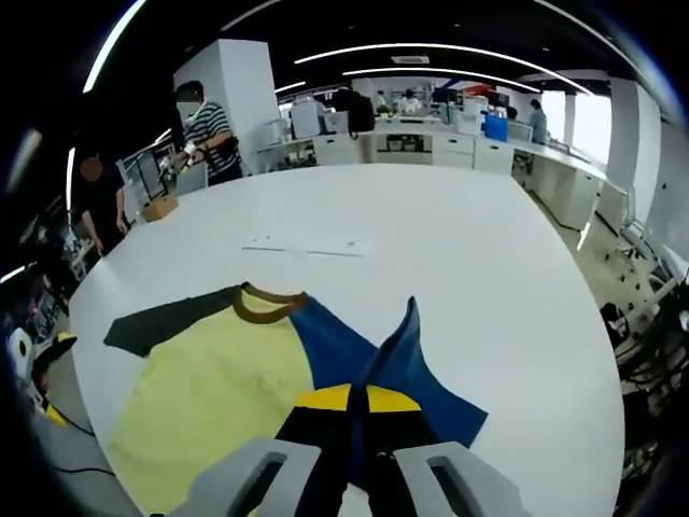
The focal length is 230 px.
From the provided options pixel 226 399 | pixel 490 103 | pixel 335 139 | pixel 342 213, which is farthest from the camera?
pixel 490 103

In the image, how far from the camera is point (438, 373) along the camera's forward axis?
0.217 m

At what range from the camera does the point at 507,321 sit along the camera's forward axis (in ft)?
0.814

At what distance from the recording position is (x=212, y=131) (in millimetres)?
1059

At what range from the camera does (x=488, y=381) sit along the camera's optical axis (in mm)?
196

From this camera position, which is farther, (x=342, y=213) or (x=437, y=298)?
(x=342, y=213)

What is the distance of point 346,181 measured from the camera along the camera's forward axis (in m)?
0.698

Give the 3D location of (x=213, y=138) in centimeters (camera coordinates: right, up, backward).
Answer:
(-91.5, 91.0, -107.2)

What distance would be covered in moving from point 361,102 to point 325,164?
2.445ft

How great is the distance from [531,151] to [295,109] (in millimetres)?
2399

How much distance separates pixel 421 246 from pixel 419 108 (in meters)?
5.373

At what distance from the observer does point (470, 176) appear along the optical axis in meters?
0.667

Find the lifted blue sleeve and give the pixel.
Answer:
(398,350)

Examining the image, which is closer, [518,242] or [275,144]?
[518,242]

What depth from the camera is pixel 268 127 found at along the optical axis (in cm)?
205.4

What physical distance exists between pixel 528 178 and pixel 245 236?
3.835 meters

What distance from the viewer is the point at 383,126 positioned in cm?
222.6

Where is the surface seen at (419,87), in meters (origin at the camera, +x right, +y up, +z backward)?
(1.536, 4.467, -3.807)
